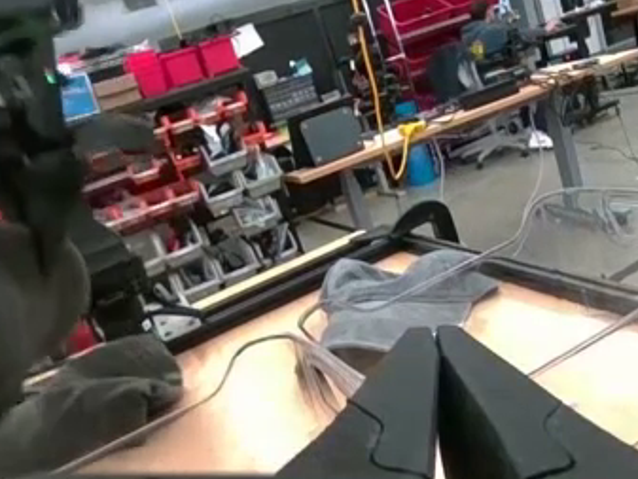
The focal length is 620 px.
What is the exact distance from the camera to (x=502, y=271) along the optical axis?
0.61 m

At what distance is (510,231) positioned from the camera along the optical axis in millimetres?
3338

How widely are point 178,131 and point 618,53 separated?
2.16 meters

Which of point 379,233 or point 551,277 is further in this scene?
point 379,233

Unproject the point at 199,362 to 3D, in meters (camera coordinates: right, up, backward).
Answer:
(-0.135, -0.142, -0.710)

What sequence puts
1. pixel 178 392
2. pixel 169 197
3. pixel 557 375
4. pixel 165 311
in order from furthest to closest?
pixel 169 197
pixel 165 311
pixel 178 392
pixel 557 375

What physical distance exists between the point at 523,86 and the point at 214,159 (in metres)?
1.56

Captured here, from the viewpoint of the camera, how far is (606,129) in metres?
4.92

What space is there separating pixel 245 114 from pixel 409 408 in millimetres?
2623

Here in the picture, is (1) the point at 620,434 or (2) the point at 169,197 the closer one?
(1) the point at 620,434

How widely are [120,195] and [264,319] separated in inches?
77.23

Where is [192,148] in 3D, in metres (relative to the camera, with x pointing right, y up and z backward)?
(-0.516, 0.374, -2.560)

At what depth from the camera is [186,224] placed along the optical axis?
2628 mm

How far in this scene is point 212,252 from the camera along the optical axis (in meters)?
2.69

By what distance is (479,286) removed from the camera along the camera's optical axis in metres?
0.60

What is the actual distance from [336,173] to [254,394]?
7.696 feet

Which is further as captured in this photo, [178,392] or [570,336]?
[178,392]

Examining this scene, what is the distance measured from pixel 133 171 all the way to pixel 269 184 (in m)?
0.55

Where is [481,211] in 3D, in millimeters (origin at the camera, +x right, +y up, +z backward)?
(1069, 186, -3904)

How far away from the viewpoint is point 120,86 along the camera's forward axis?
2485mm

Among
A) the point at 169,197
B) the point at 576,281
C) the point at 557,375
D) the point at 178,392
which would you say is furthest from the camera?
the point at 169,197

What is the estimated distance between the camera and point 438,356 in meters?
0.09

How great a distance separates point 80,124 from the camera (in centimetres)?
42.9
